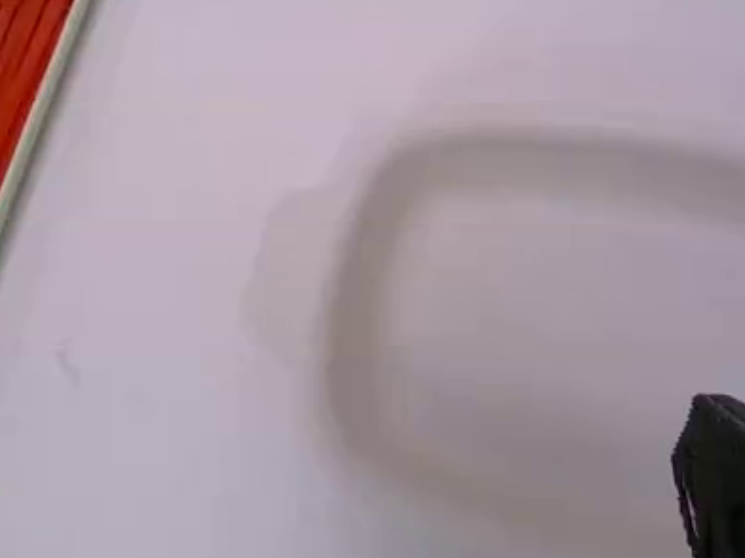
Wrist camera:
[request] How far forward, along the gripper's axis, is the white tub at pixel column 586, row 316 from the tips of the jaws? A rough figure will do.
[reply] I'd say 15 cm.
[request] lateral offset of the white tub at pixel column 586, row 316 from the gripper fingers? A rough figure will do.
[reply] Roughly 10 cm right.
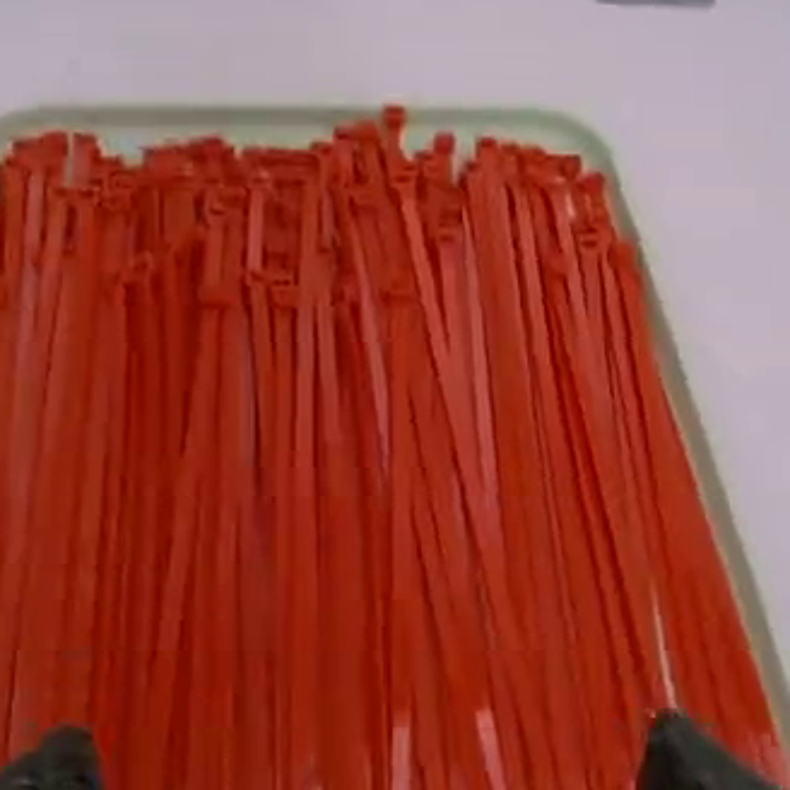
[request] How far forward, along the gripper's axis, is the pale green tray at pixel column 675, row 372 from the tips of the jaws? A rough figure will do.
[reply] I'd say 25 cm.
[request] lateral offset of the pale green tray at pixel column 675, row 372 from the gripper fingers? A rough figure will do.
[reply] Roughly 11 cm right.
